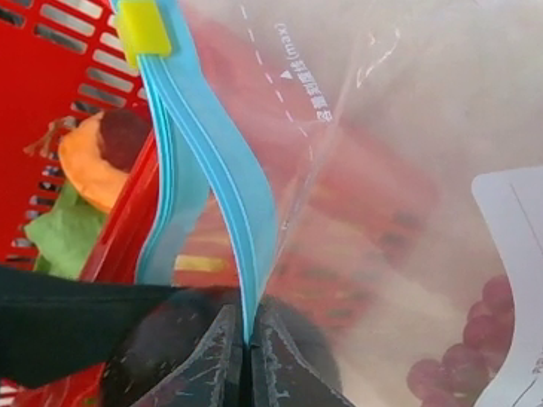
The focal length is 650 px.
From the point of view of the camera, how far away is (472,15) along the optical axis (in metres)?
0.38

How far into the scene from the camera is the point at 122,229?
21.7 centimetres

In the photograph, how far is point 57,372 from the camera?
0.644ft

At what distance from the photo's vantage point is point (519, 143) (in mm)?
354

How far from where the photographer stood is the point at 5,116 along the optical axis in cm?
48.7

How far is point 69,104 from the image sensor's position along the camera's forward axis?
0.51 metres

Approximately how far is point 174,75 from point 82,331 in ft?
0.27

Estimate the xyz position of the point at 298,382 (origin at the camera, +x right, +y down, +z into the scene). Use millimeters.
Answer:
(4, 27, 96)

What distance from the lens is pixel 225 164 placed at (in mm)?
142

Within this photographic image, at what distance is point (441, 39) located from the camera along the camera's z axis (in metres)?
0.37

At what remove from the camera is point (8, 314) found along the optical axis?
0.558ft

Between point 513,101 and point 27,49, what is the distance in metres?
0.34

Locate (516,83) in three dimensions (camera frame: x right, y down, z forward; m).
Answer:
(0.137, -0.066, 0.361)

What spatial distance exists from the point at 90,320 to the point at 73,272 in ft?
0.93

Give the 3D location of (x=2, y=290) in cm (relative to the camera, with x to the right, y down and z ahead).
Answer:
(-7.1, 2.3, 16.8)
